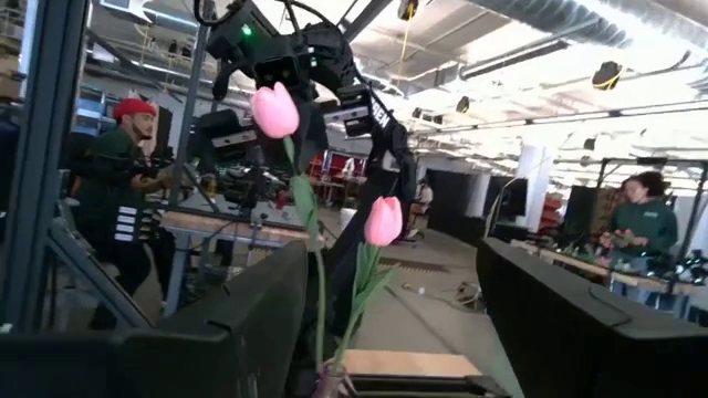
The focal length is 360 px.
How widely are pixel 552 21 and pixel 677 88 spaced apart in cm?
189.8

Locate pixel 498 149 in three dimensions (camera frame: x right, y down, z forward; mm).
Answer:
(2061, -645, 5064)

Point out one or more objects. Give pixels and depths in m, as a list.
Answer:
- vase [330,380]: 0.533 m

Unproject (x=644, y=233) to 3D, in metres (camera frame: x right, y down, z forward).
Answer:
(2.482, 0.329, 3.020)

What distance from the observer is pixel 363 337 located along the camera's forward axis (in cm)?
260.8

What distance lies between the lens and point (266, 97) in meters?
0.325

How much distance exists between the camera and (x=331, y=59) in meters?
0.444

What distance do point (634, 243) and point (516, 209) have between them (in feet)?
3.577

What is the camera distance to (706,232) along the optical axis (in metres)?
3.051

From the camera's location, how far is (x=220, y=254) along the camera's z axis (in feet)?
10.285

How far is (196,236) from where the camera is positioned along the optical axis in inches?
67.38

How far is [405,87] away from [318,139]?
16.333 ft

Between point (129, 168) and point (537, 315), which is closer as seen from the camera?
point (537, 315)

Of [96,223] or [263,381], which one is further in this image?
[96,223]

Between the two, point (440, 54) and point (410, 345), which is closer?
point (410, 345)

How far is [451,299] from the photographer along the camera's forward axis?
3.982m

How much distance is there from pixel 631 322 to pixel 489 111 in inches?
213.25

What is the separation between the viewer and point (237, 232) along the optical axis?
176.7 centimetres
